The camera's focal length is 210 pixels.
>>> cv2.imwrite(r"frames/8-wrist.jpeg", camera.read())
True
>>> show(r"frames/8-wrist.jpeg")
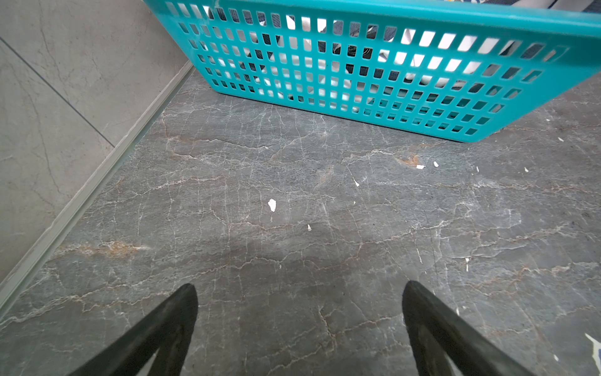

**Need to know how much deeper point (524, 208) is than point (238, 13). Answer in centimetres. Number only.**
2.1

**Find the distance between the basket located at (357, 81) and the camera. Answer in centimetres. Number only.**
16.3

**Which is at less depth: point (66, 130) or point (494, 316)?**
point (494, 316)

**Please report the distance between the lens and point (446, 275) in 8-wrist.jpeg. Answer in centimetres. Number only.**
13.6

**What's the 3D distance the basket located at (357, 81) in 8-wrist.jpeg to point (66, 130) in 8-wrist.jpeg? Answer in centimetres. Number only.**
29.5

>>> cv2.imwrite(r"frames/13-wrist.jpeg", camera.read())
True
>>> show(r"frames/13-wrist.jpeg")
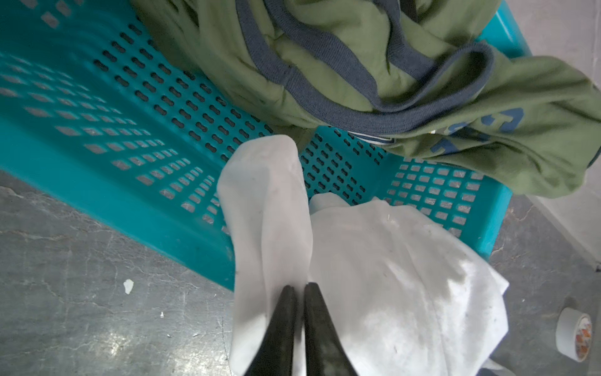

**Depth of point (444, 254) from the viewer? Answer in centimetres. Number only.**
14.7

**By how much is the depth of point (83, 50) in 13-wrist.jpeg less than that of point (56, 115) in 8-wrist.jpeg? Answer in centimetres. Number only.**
6.5

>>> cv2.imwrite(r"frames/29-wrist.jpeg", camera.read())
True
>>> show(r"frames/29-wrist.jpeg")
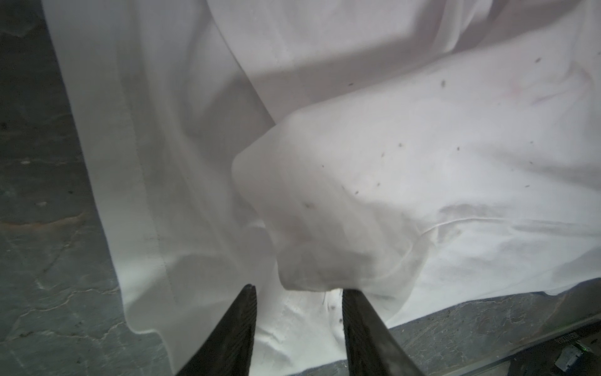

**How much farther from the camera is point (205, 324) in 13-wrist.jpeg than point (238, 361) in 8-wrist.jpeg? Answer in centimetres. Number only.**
6.6

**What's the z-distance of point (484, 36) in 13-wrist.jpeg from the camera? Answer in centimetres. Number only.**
17.4

